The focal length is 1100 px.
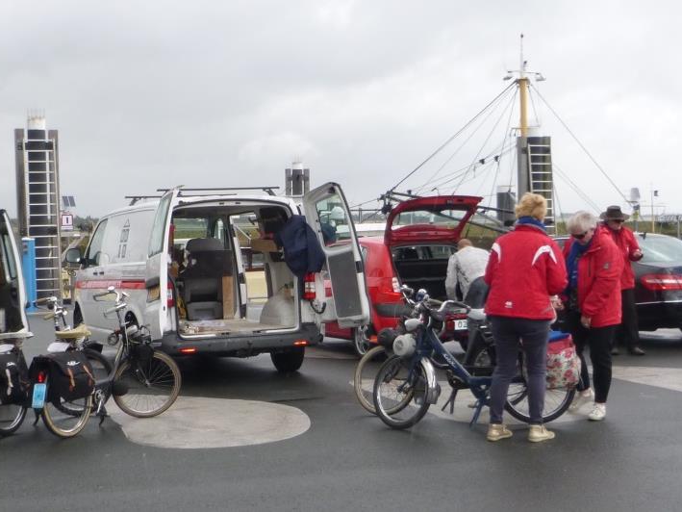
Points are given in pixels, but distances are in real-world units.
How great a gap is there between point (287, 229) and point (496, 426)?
4158 mm

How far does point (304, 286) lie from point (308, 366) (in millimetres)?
1629

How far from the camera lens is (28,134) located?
27996 mm

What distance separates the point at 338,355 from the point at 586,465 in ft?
22.9

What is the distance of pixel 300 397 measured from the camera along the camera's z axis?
32.2ft

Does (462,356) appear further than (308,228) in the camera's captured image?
No

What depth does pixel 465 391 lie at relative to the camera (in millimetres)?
9835

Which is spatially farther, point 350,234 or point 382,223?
point 382,223

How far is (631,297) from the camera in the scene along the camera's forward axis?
38.1ft

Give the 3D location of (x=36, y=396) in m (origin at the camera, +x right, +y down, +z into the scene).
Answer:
(-2.16, 0.99, 7.94)

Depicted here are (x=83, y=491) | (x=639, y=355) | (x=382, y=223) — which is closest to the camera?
(x=83, y=491)

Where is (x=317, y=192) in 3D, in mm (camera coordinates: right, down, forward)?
(-225, -631, 10891)

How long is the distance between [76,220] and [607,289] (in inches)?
1255

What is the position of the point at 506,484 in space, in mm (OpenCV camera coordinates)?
(950, 1312, 6284)

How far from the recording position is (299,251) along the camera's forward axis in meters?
10.9

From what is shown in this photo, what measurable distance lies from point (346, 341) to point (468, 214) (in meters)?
3.20

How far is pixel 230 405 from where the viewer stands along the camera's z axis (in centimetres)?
942

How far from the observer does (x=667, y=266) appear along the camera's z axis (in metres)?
12.8

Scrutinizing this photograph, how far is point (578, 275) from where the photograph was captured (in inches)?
332

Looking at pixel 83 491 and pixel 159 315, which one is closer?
pixel 83 491

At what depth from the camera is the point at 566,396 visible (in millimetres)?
7996

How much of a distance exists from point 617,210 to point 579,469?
5.28m

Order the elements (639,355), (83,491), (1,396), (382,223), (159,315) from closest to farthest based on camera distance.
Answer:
(83,491) → (1,396) → (159,315) → (639,355) → (382,223)
